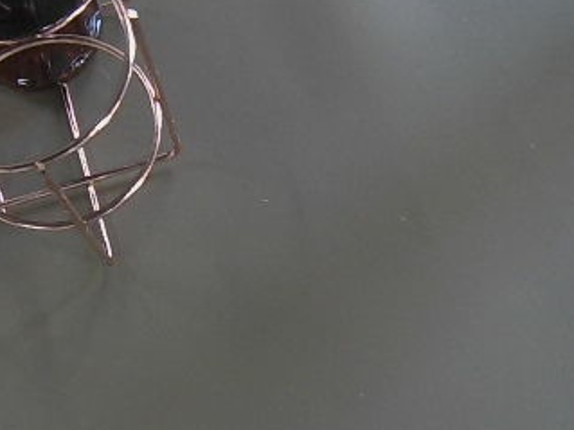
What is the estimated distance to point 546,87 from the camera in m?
0.418

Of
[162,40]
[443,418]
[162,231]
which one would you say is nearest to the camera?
[443,418]

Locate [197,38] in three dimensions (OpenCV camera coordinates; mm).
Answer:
(-45, -88, 427)

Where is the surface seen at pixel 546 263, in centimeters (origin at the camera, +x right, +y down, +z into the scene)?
(12.0, 2.3, 38.7)

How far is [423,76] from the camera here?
0.420 meters

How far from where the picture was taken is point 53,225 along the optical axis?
0.389 meters

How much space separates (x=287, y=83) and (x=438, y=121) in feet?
0.249

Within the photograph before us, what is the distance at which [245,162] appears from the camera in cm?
40.4

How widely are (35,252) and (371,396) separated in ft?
0.553

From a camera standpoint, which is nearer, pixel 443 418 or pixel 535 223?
pixel 443 418

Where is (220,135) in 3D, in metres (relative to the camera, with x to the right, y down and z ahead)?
(-0.032, -0.038, 0.409)

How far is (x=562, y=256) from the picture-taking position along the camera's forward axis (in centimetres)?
38.8

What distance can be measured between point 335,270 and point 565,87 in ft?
0.484

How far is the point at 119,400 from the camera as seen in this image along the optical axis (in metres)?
0.366

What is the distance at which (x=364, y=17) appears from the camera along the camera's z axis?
1.414ft

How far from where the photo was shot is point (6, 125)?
16.17 inches

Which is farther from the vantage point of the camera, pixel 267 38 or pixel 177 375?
pixel 267 38

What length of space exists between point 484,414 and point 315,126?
0.157m

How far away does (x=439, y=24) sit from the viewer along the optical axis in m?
0.429

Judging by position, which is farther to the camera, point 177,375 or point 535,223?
point 535,223

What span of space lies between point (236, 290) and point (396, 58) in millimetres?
142

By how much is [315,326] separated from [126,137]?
13.0cm

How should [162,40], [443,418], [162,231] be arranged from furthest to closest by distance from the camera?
[162,40], [162,231], [443,418]
